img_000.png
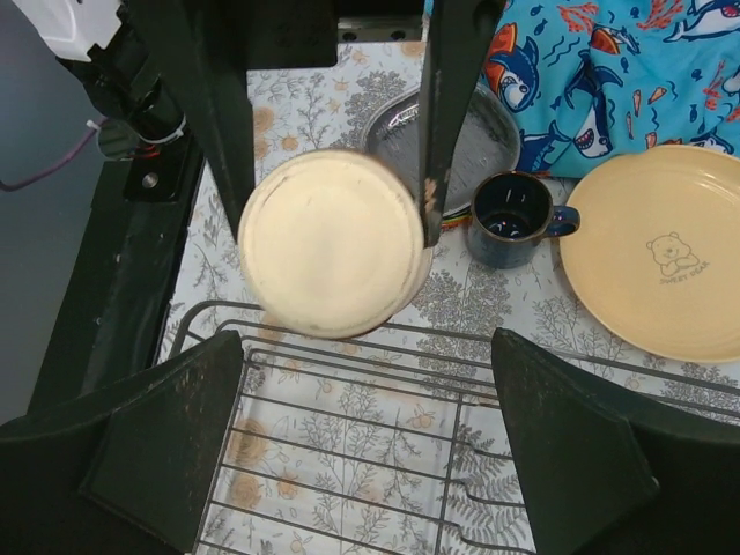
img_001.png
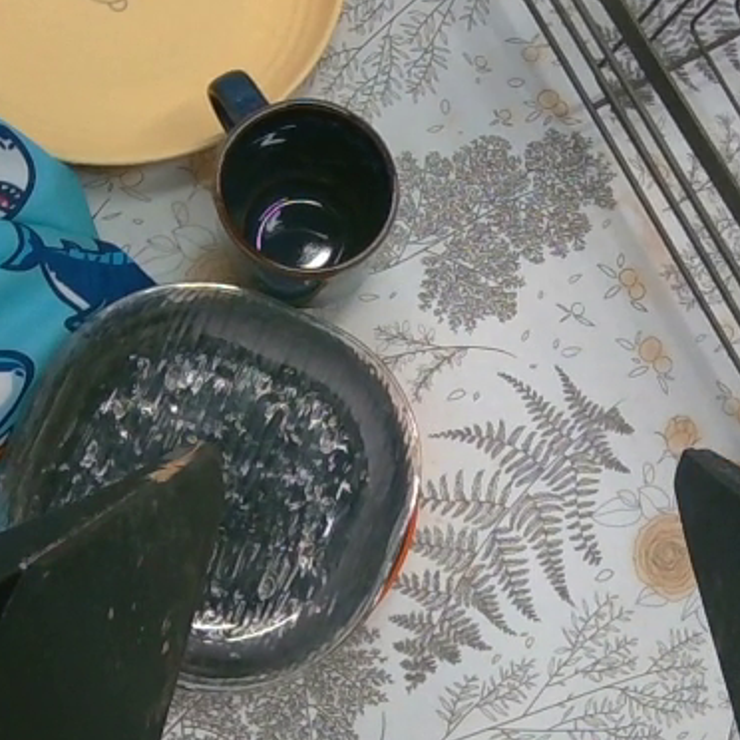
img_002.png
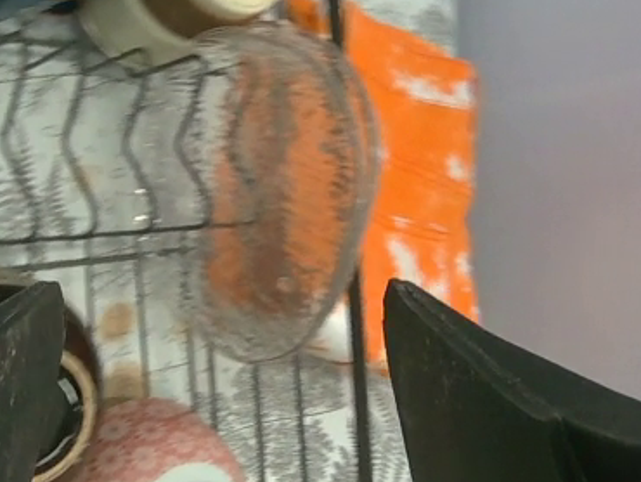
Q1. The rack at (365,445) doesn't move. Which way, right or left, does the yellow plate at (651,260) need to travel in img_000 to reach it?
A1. left

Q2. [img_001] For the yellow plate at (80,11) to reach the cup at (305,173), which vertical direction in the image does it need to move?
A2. down

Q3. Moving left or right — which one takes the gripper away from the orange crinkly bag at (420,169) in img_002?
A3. left

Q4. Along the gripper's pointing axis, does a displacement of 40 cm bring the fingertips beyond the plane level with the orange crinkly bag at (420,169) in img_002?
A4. yep

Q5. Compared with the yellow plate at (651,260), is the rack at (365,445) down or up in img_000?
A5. down

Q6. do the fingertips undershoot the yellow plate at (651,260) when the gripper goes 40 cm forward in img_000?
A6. nope

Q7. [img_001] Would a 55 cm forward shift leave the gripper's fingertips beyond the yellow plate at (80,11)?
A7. yep

